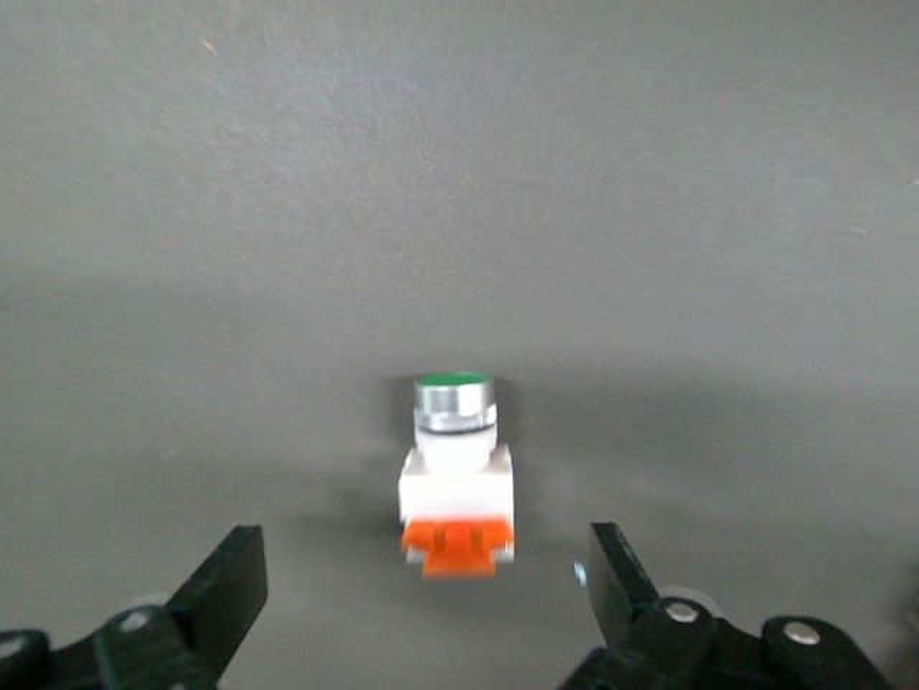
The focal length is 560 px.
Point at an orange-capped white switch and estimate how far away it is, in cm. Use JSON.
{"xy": [457, 473], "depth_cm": 18.6}
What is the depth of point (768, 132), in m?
0.190
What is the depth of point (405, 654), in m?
0.225
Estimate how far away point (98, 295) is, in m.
0.203
